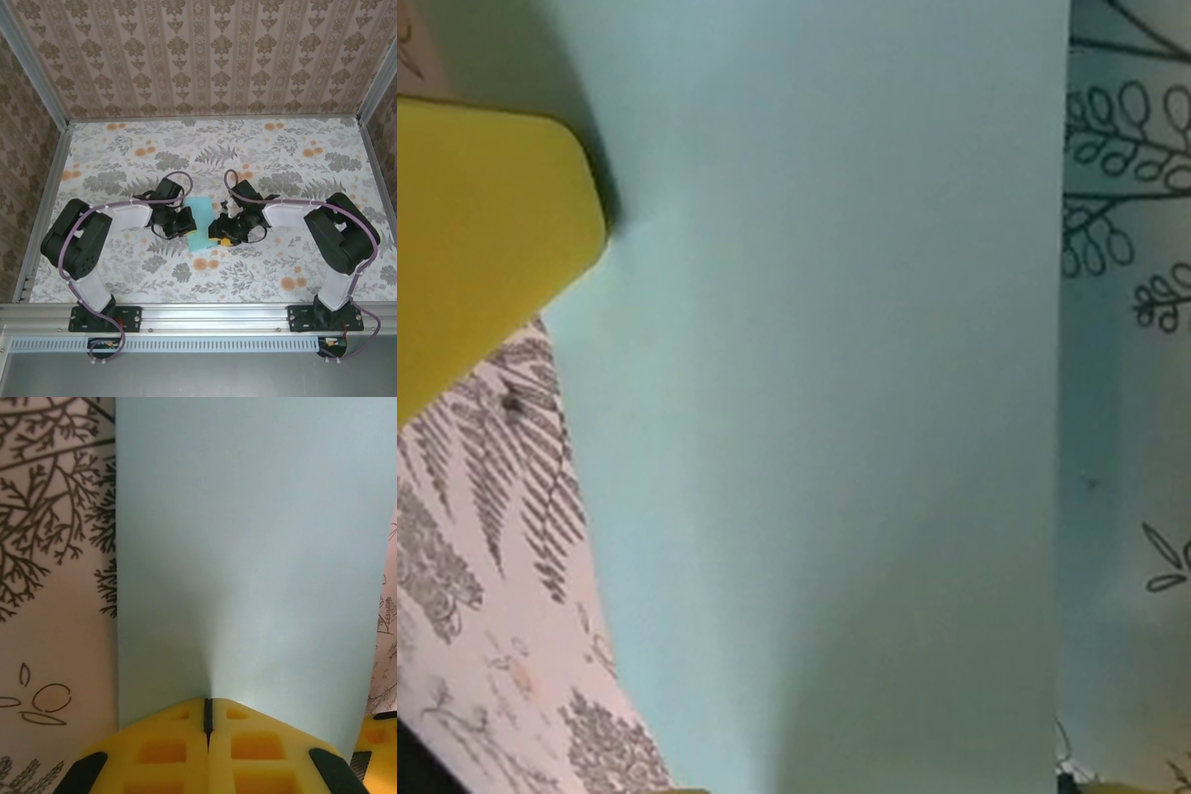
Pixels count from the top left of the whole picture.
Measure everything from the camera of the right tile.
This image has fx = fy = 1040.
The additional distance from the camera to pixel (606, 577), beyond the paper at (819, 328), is 6.1 centimetres.
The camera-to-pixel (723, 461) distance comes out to 11.1 centimetres.
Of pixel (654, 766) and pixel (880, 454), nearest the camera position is pixel (880, 454).
